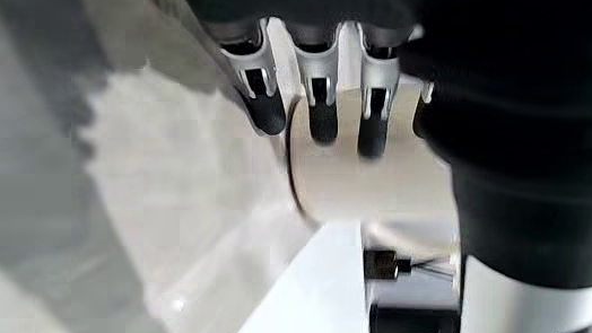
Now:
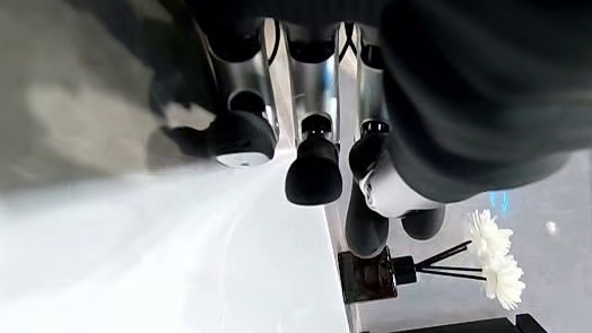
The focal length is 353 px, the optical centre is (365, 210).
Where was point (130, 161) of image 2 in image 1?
[307, 213]
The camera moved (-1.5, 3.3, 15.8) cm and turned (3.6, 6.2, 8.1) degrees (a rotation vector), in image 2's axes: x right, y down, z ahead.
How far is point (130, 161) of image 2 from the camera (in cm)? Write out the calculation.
Same point in image 1: (307, 213)
Lens distortion: small
Corrected for the turn = (307, 213) rotated by (-3.6, -6.2, -8.1) degrees = (269, 247)
Disparity in x = 269 - 130 = 139 px
Pixels from centre = 269 - 365 = -96 px
Depth = (focal length × move right - pixels from centre × move ahead) / disparity = (353 × (-1.5) - (-96) × 15.8) / 139 = (-529.5 - (-1516.8)) / 139 = 987.3 / 139 = 7.1 cm
